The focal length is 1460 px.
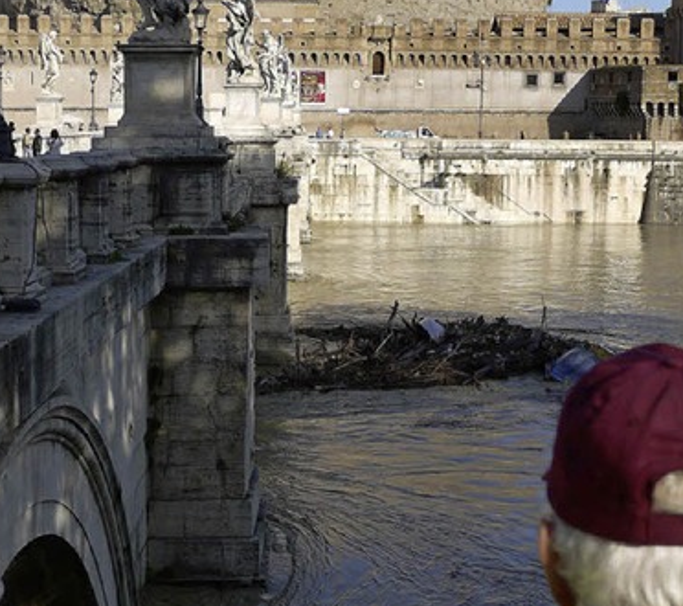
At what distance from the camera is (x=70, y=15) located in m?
70.6

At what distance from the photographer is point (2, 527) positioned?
18.8 ft

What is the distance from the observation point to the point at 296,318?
29.1 m

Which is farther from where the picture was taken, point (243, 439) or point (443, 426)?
point (443, 426)

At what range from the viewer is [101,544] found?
8654 mm

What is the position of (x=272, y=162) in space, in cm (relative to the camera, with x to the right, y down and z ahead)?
(-112, -230, 2376)

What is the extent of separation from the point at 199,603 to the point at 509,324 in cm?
1720

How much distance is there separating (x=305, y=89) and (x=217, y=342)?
58.5 m

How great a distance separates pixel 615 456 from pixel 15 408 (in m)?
4.04

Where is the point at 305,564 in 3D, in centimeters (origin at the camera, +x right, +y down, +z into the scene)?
(-32, 228, 1282)

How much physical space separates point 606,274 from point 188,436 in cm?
2969

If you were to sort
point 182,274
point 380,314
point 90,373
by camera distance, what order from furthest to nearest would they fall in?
point 380,314
point 182,274
point 90,373

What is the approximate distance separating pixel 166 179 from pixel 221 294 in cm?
104

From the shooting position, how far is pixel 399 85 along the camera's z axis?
229 ft

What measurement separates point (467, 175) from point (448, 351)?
32079 mm

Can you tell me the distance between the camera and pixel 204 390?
1117cm

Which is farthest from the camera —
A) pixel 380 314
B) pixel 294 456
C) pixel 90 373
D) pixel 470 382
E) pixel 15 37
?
pixel 15 37

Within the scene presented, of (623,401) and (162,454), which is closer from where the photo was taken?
(623,401)

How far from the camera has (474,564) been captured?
13.4 m

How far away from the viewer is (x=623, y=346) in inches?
1049

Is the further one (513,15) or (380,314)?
(513,15)

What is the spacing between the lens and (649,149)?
189ft

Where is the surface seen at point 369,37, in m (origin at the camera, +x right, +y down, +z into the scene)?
(1.38, -12.76, 69.86)
